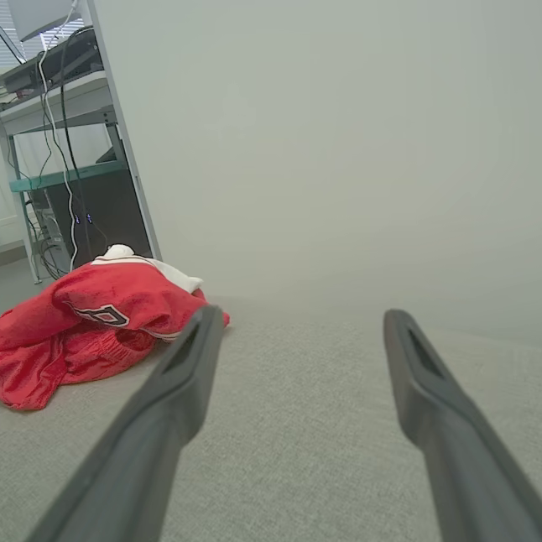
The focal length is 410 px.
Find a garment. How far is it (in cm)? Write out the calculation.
Pixel: (67, 336)
Opposite edges: (53, 282), (112, 376)
Size in pixels = √((112 - 53)² + (376 - 282)²) = 111 px
Real size ≈ 10.4 cm
Distance = focal length × real size / size in pixels = 410 × 10.4 / 111 = 38.4 cm
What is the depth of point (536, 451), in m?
0.24
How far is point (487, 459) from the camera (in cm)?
6.6
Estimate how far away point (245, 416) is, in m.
0.31
